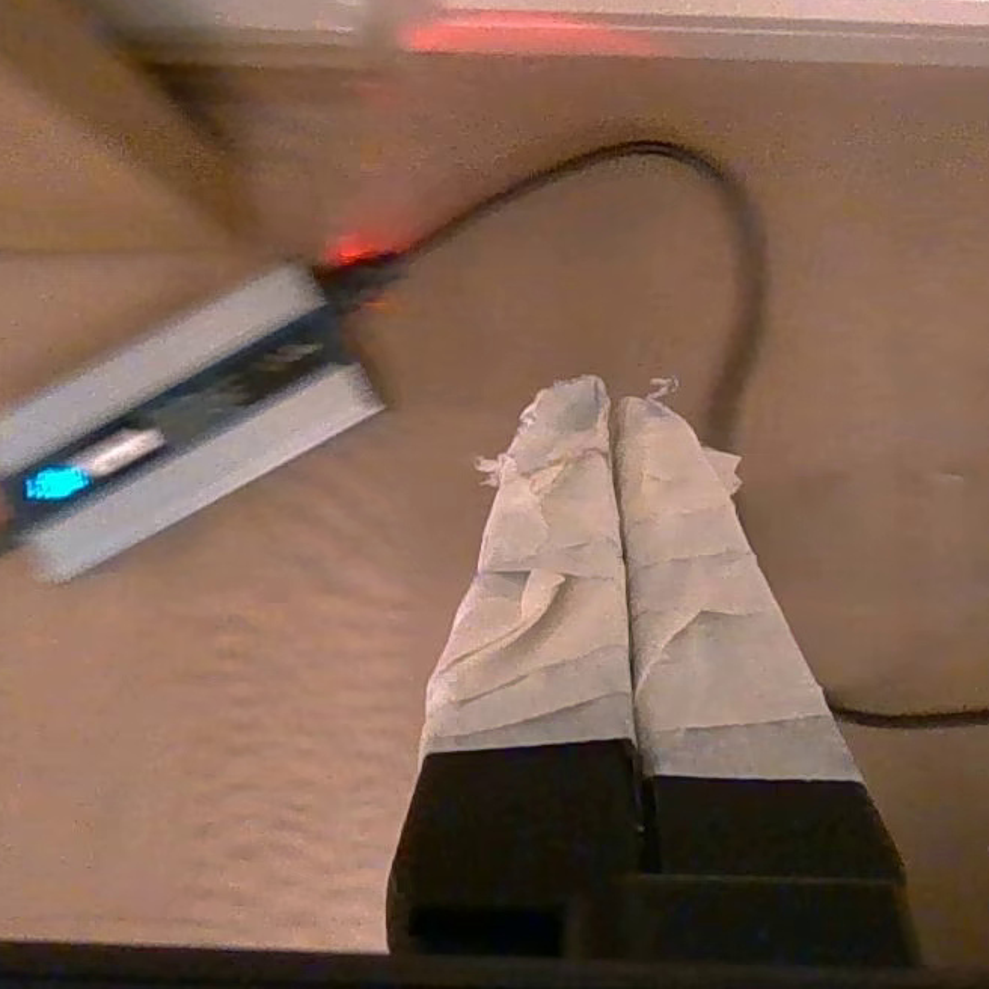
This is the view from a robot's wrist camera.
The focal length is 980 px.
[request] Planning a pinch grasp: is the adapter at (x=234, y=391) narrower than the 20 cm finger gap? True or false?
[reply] True.
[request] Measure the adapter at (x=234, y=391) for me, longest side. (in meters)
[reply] Looks like 0.210 m.
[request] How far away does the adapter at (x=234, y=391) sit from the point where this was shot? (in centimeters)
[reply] About 55.4 cm from the camera.
